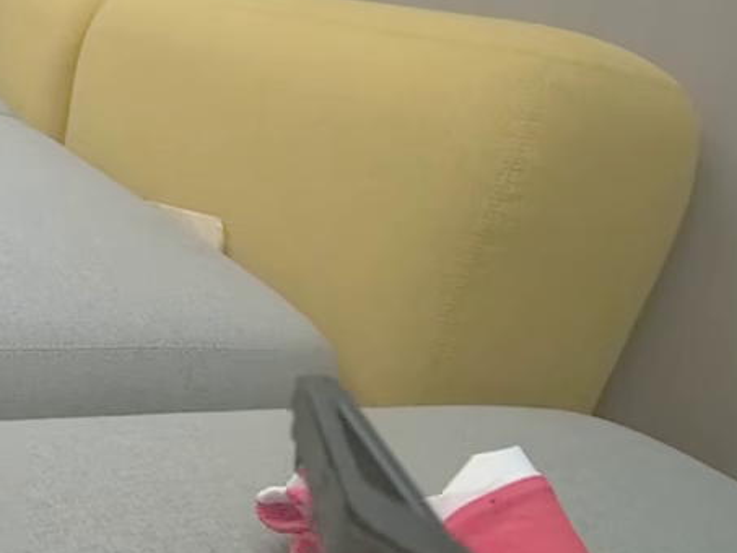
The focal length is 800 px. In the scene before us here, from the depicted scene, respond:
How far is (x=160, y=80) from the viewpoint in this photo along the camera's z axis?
131.5 centimetres

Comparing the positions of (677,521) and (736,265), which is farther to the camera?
(736,265)

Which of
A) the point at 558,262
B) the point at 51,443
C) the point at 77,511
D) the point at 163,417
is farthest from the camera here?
the point at 558,262

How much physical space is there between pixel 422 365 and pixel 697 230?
0.356 metres

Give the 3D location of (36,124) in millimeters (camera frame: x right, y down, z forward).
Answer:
(-726, -350, 1690)

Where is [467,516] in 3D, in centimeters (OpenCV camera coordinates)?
(4.2, 10.4, 36.4)

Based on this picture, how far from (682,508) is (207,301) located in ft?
1.407

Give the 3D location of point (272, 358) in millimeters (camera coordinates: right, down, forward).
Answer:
(-93, 81, 797)

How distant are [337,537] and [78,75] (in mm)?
1677

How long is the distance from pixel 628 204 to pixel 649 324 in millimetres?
191

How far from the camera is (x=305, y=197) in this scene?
0.997 m

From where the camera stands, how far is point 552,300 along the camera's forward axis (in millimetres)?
900

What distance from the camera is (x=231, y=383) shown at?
75.1 cm

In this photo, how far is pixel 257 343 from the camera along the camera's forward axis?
31.09 inches

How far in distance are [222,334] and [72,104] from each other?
1060 mm

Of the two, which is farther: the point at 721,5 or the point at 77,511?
the point at 721,5

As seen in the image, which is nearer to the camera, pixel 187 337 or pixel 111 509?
pixel 111 509

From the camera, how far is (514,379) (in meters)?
0.920

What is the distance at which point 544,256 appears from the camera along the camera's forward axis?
86.6 cm

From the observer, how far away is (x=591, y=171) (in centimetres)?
86.1

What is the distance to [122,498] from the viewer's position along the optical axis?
0.376m

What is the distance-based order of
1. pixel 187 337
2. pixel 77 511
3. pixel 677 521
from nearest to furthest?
pixel 77 511
pixel 677 521
pixel 187 337

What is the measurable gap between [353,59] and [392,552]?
0.941 m
